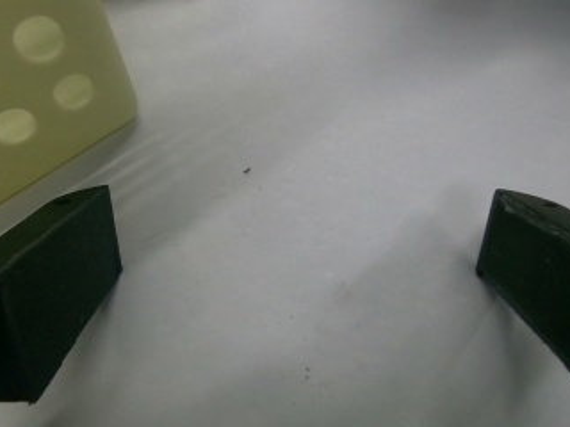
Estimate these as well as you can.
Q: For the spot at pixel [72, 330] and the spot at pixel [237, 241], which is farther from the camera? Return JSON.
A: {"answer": "spot at pixel [237, 241]"}
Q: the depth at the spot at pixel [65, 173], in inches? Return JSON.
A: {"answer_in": 4}
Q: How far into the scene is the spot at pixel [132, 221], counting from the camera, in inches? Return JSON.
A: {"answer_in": 4}
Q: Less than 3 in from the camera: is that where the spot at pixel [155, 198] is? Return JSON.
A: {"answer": false}
